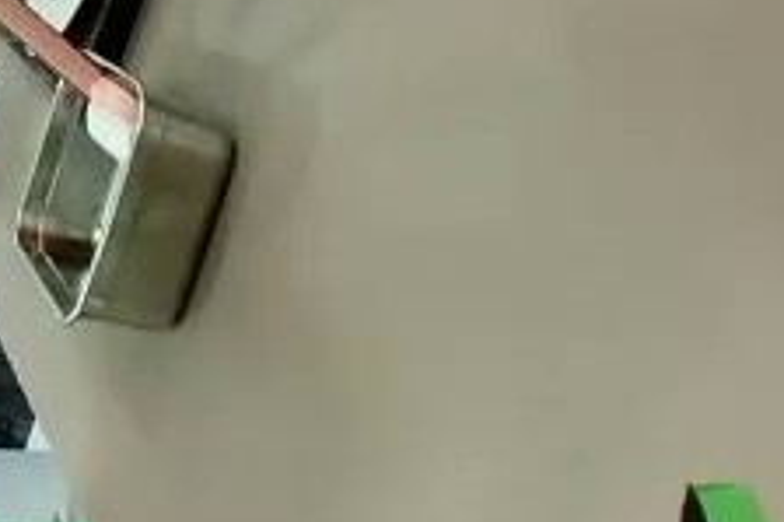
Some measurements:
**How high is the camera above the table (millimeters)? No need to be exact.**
241 millimeters

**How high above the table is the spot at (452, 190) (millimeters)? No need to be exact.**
0 millimeters

